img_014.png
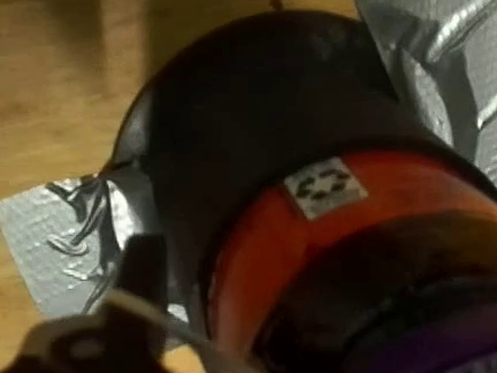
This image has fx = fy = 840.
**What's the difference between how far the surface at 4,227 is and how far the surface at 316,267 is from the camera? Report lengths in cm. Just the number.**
8.1

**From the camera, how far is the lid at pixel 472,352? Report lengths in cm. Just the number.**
13.8

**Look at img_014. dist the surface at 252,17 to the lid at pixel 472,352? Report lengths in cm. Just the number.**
12.6

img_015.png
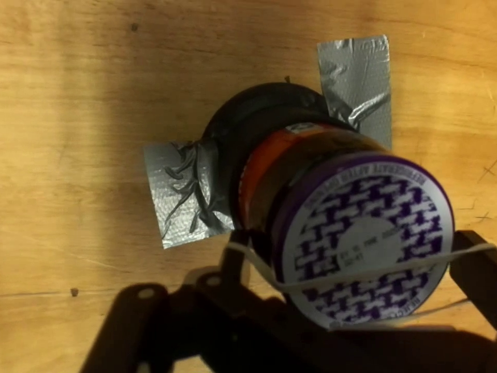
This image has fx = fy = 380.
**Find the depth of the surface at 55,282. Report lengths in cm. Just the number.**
25.4

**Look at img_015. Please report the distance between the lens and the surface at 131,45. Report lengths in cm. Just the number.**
22.2

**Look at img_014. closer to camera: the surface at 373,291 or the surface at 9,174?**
surface at 373,291

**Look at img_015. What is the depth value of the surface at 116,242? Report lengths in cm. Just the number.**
25.3

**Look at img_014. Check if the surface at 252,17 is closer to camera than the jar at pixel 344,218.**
no

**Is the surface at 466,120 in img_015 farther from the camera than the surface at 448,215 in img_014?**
yes

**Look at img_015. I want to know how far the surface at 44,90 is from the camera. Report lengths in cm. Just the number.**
22.3

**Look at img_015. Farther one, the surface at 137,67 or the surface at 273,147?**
surface at 137,67

